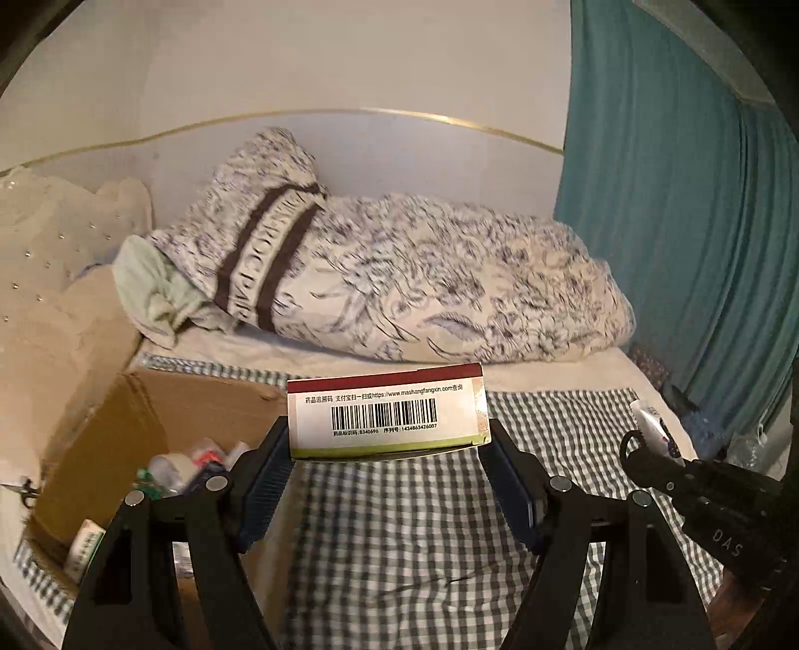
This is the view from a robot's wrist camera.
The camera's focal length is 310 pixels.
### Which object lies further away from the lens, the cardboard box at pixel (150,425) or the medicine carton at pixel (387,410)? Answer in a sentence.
Of the cardboard box at pixel (150,425) and the medicine carton at pixel (387,410), the one farther from the camera is the cardboard box.

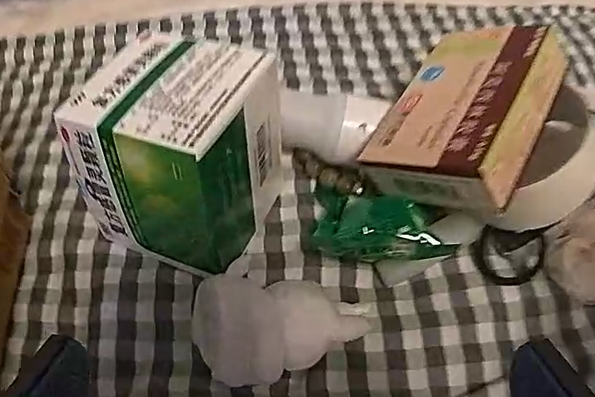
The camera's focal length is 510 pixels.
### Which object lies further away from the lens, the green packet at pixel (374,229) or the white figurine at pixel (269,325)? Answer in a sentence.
Of the green packet at pixel (374,229) and the white figurine at pixel (269,325), the one farther from the camera is the green packet.

